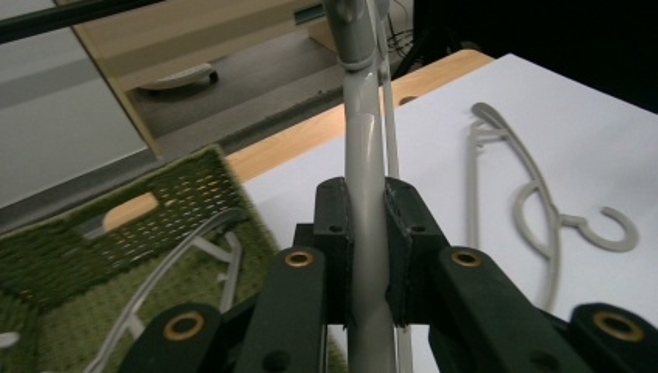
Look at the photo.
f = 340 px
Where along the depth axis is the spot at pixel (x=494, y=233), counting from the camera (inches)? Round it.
Approximately 16 inches.

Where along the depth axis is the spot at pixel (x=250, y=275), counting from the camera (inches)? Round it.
Approximately 15 inches.

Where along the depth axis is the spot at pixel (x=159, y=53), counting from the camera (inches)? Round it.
Approximately 50 inches.

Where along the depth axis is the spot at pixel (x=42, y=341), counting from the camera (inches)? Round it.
Approximately 14 inches.

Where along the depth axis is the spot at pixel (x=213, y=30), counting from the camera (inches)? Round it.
Approximately 52 inches.

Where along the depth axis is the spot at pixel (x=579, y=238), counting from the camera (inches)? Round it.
Approximately 15 inches.

